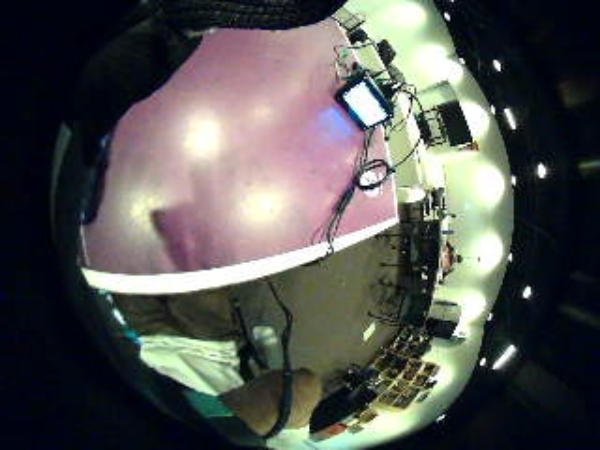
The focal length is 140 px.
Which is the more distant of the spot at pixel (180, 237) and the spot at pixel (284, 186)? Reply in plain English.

Between the spot at pixel (284, 186) and the spot at pixel (180, 237), the one that lies farther from the camera is the spot at pixel (284, 186).

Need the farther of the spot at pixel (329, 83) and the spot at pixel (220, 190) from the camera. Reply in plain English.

Of the spot at pixel (329, 83) and the spot at pixel (220, 190), the one with the larger depth is the spot at pixel (329, 83).

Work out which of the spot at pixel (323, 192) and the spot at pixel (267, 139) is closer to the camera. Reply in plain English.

The spot at pixel (323, 192) and the spot at pixel (267, 139) differ in depth, and the closer of them is the spot at pixel (267, 139).

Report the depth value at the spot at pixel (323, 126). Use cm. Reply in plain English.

The camera is separated from the spot at pixel (323, 126) by 26.6 cm.

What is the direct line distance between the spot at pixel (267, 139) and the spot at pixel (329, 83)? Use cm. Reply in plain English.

A straight line from the spot at pixel (267, 139) to the spot at pixel (329, 83) would be 28.3 cm long.

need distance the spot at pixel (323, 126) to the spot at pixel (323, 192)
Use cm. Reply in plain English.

A string stretched from the spot at pixel (323, 126) to the spot at pixel (323, 192) would measure 13.6 cm.

